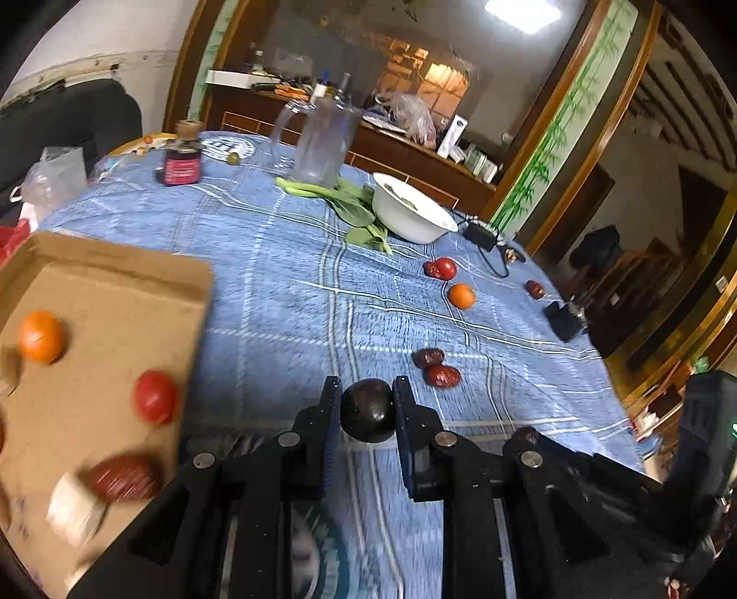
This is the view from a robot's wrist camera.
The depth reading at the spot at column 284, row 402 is 170 millimeters.
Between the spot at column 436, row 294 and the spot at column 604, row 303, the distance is 3344 millimeters.
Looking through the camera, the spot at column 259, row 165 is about 409 millimeters away.
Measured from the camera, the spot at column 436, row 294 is 340 millimeters away.
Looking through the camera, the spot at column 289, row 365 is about 192 millimeters away.
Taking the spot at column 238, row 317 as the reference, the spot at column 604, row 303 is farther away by 2206 millimeters.
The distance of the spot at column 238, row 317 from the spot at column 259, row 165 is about 336 millimeters.
